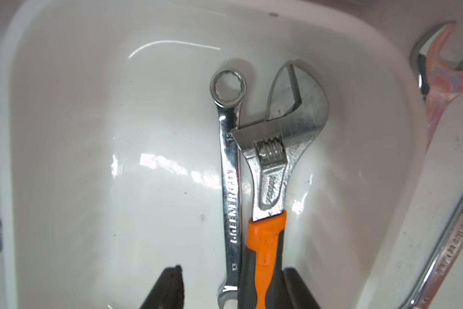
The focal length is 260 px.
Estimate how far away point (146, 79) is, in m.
0.163
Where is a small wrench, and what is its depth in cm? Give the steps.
Pixel: (228, 107)
Edge pixels: (228, 69), (228, 299)
Size in the image = 299 - 69 = 230 px
Actual size: about 16.0 cm
Distance from the camera = focal length * actual size / size in the image = 260 * 16.0 / 230 = 18.1 cm
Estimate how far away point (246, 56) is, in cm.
15.8
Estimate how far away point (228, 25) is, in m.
0.149
